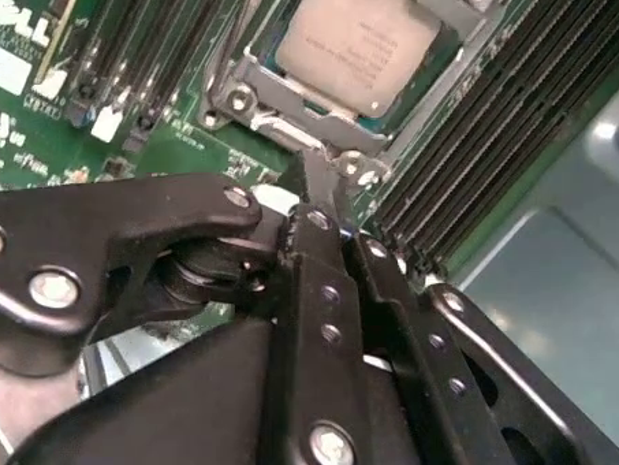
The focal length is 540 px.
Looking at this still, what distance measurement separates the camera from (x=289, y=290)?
0.298 ft

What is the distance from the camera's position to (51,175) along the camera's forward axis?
0.20 metres

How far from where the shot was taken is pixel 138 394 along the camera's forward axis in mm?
64

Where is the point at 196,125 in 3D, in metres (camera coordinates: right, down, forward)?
(-0.041, -0.039, 0.192)

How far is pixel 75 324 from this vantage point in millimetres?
65

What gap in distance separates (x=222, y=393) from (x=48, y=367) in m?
0.02

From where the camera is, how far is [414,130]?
0.655ft

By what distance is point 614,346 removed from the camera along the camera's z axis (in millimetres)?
161

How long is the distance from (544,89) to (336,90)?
7.7 centimetres

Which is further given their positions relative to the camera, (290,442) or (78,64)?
(78,64)

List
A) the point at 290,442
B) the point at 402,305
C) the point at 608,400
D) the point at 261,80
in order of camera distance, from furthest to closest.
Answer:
the point at 261,80, the point at 608,400, the point at 402,305, the point at 290,442

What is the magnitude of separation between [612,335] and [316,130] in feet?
0.37

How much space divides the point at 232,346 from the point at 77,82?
12.7 centimetres

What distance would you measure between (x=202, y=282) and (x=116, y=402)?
0.158 feet

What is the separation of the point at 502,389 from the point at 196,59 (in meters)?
0.14

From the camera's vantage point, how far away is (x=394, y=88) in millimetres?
185

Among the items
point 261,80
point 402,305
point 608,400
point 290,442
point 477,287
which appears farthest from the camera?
point 477,287

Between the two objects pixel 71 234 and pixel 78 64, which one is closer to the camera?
pixel 71 234

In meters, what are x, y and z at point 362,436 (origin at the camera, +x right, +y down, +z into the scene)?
(0.006, 0.025, 0.068)

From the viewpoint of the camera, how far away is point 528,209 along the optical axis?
21.6 centimetres

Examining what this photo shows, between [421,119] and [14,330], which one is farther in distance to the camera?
[421,119]

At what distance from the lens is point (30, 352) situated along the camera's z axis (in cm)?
6.3

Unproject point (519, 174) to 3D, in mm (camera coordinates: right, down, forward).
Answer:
(81, -23, 213)
